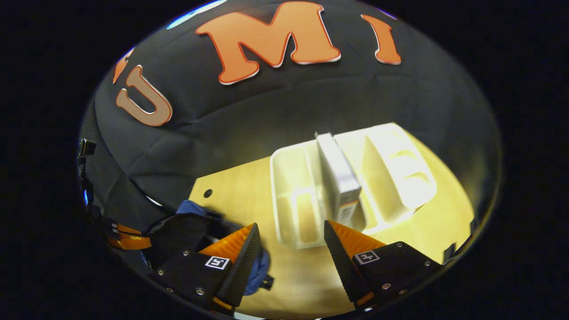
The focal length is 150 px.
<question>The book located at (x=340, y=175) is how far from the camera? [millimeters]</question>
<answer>Around 176 mm.</answer>
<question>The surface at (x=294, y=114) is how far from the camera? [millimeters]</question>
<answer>Around 450 mm.</answer>
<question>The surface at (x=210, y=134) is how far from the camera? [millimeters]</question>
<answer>Around 452 mm.</answer>
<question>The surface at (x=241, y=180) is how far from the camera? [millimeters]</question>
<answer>Around 567 mm.</answer>
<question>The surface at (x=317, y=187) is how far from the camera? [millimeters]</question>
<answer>Around 420 mm.</answer>
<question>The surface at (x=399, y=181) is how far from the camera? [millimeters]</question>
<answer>Around 211 mm.</answer>
